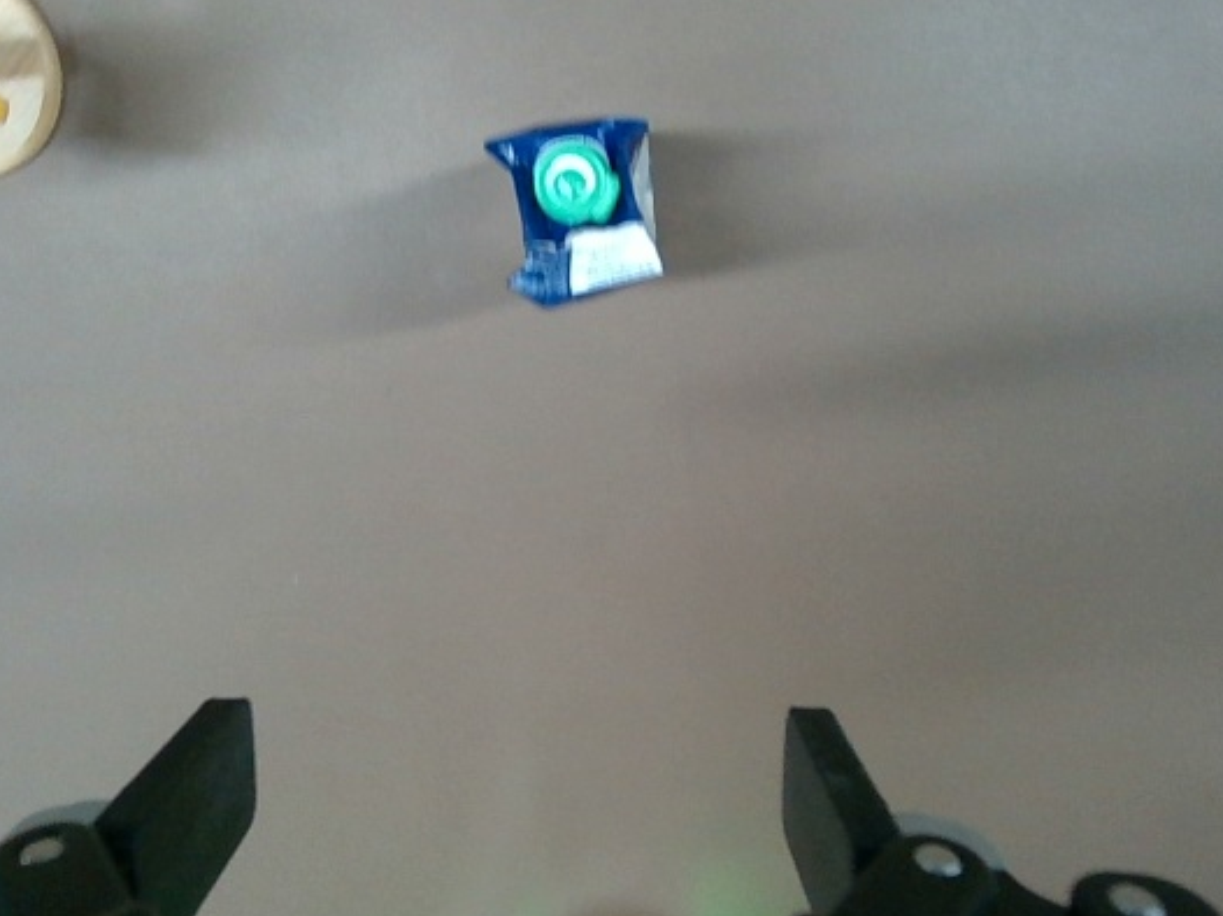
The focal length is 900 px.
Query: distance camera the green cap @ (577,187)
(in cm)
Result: Approximately 36.5 centimeters.
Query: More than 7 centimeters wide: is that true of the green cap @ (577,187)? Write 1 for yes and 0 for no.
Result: 0
